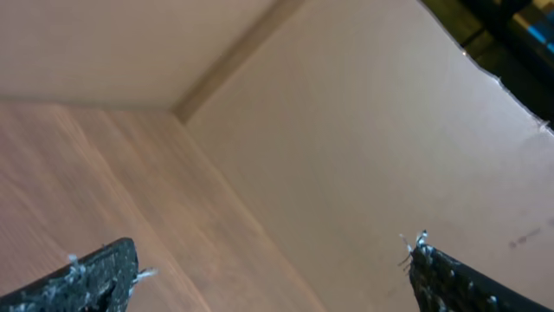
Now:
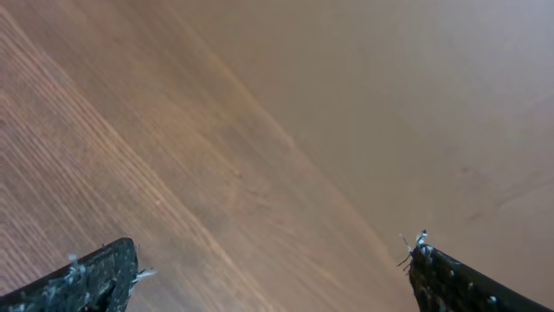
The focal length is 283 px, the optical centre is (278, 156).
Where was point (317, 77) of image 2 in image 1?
[280, 186]
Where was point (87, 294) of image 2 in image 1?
on the gripper
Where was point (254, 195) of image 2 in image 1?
[228, 269]
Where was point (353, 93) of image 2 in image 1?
[304, 198]
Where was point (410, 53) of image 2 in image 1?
[339, 176]
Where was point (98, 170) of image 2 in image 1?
[144, 253]
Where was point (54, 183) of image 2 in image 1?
hidden
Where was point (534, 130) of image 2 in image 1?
[418, 232]
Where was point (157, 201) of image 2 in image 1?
[172, 271]
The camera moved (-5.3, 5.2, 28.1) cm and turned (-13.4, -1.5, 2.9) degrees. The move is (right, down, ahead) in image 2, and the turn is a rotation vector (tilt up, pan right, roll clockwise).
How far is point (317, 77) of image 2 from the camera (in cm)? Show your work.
In image 1: (280, 186)
Lens distortion: small
Without the rotation = (280, 186) rotated by (13.4, 1.5, -2.9) degrees = (287, 119)
Shift in y = 119 - 77 = 42 px
Pixels from centre = 119 - 156 = -37 px
Depth = (focal length * move down - pixels from centre * move ahead) / shift = (283 * 5.2 - (-37) * 28.1) / 42 = (1471.6 - (-1039.7)) / 42 = 2511.3 / 42 = 59.8 cm
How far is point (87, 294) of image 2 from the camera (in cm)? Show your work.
In image 1: it moves with the camera, so can't triangulate
Depth ≈ 7.2 cm
